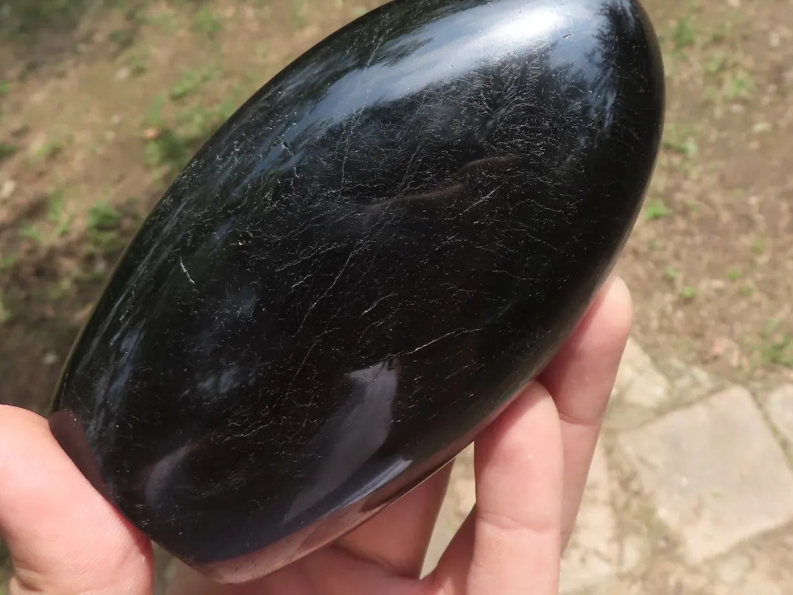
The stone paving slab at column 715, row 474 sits 145.8 cm from the camera.
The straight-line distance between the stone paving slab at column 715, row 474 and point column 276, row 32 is 110.1 cm.
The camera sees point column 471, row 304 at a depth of 96.8 cm.
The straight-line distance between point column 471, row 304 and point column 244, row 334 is 21.0 cm.
